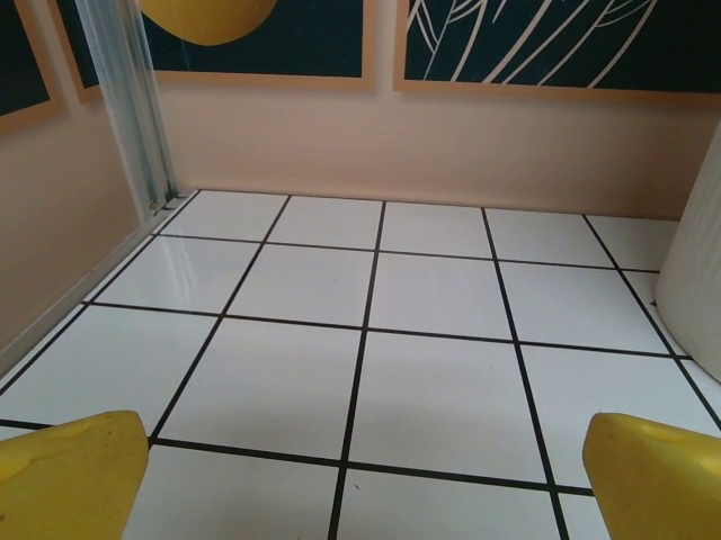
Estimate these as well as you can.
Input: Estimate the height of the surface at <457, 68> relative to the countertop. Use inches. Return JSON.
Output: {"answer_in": 4.8}
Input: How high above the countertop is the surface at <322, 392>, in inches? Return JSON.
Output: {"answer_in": 0.0}
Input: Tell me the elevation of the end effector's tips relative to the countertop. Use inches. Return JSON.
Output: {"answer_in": 4.7}
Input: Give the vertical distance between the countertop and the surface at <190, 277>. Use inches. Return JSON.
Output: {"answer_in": 0.0}
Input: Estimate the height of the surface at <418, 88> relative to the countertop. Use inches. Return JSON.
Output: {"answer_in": 4.1}
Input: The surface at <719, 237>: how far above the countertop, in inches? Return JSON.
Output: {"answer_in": 3.0}
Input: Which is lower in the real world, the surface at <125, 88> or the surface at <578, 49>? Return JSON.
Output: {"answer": "surface at <125, 88>"}
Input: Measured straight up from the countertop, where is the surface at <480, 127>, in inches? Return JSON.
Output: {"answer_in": 2.7}
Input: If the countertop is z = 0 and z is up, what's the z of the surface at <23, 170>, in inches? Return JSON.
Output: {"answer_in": 2.7}
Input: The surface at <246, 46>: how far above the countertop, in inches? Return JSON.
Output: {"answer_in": 5.4}
